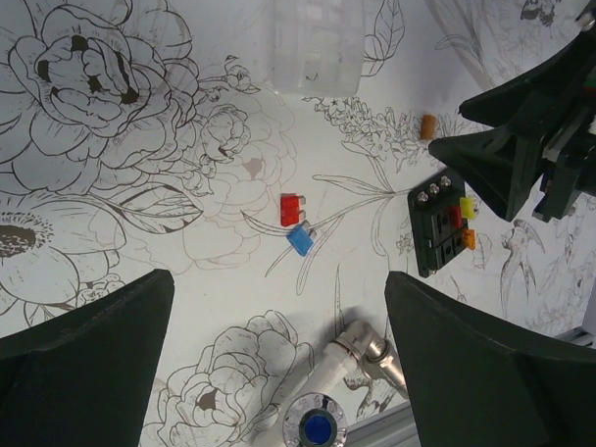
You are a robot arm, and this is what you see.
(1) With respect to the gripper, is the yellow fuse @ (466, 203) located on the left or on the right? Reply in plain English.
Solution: Right, that's it.
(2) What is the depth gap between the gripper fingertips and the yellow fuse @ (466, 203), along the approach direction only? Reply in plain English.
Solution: The yellow fuse @ (466, 203): 13.8 cm.
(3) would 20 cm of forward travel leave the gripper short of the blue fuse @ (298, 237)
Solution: no
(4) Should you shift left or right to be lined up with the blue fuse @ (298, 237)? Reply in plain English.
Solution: Right!
